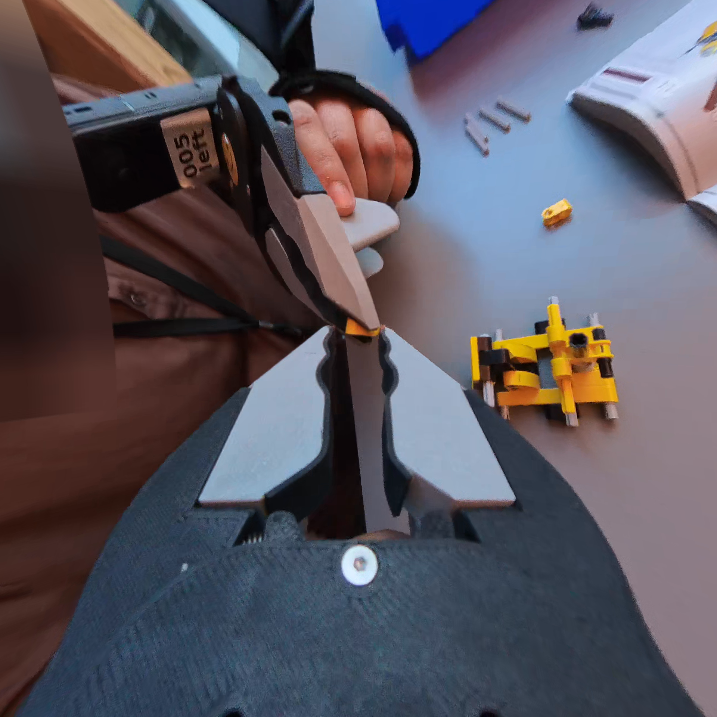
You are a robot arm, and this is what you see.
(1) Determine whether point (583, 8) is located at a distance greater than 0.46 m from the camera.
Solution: nope
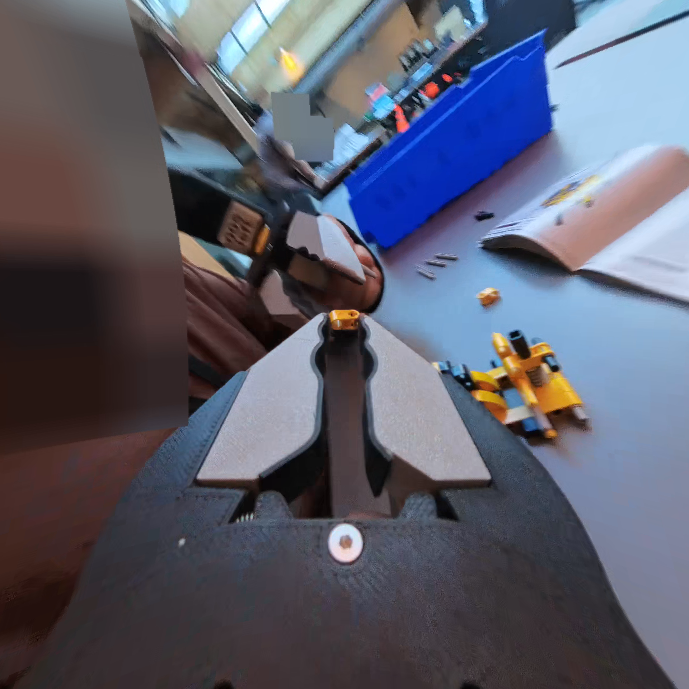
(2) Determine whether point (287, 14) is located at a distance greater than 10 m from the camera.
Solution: nope
